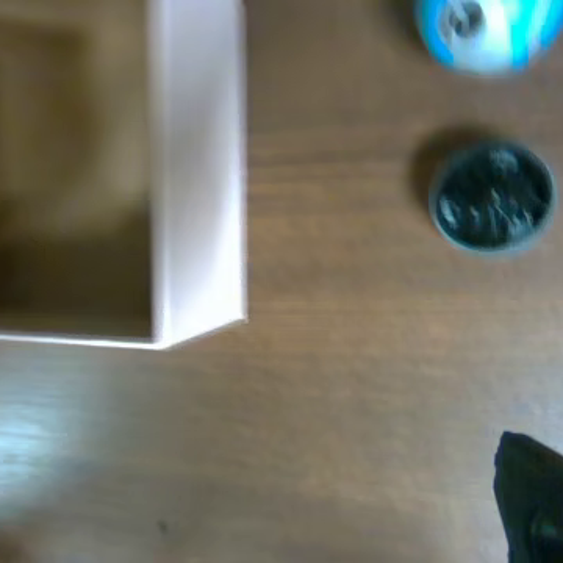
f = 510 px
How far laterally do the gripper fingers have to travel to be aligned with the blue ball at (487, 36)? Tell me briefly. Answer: It's 10.8 cm right.
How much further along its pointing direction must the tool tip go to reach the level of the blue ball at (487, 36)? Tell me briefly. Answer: Approx. 16.1 cm.
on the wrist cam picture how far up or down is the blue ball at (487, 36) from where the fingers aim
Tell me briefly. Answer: Just 7.6 cm up.
